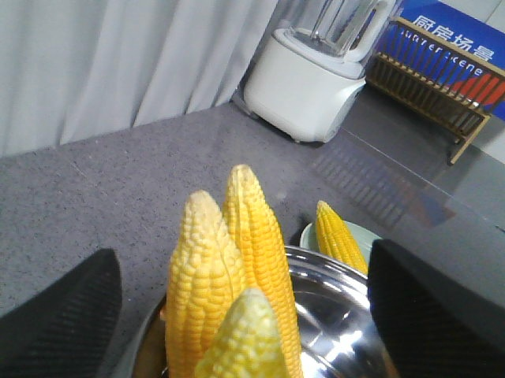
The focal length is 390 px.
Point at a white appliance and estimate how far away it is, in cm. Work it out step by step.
Pixel: (305, 82)
Opposite edges: (274, 31), (364, 81)
Apparent size = √((364 - 274)² + (81 - 31)²) = 103 px
Physical size ≈ 20.2 cm
Distance from the camera = focal length × physical size / apparent size = 390 × 20.2 / 103 = 76.5 cm
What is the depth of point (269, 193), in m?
0.620
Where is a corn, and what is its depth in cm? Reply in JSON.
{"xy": [245, 350], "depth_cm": 12.8}
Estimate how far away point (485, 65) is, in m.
0.958
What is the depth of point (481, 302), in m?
0.083
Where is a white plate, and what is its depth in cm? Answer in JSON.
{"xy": [364, 236], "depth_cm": 58.0}
